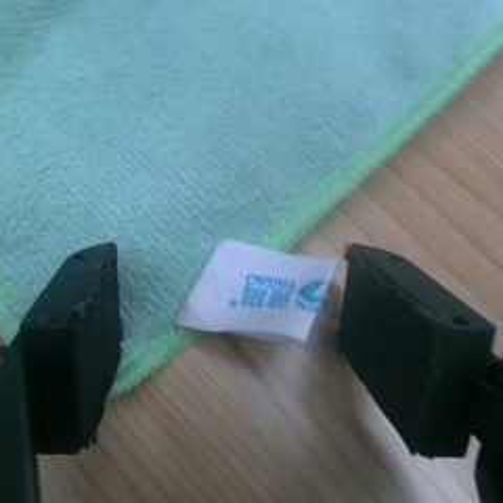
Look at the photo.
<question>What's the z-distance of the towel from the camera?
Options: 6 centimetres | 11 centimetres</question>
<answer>11 centimetres</answer>
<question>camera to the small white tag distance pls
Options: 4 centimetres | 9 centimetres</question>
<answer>9 centimetres</answer>
